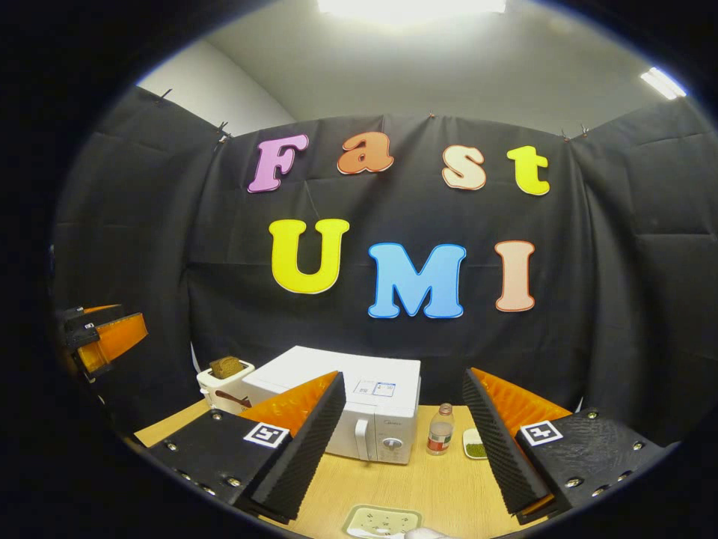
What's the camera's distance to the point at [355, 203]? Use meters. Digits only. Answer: 0.877
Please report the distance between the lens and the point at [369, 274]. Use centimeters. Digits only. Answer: 85.8
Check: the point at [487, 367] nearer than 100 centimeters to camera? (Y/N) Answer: Y
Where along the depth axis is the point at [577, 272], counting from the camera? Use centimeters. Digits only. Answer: 65.0
